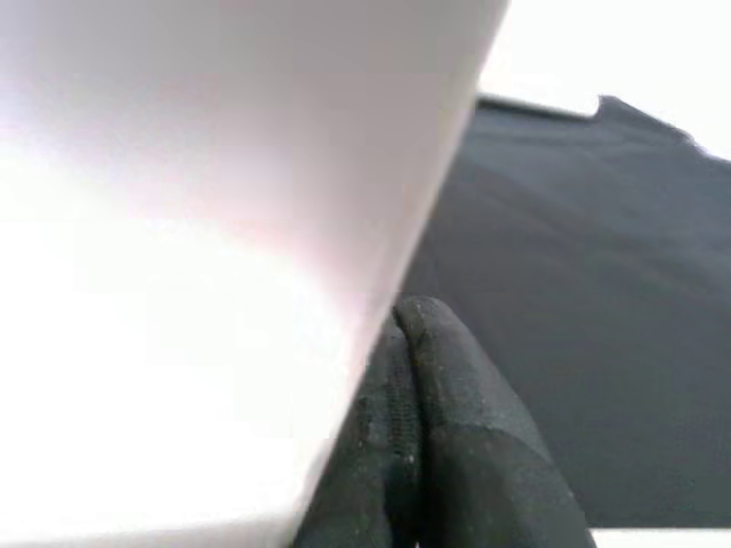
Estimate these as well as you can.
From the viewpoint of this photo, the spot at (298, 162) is 64 mm away.
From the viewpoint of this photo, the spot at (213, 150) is 61 mm away.
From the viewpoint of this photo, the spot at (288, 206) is 62 mm away.
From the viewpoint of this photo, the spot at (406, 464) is 60 mm away.
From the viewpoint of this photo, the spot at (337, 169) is 64 mm away.
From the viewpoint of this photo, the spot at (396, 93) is 60 mm away.
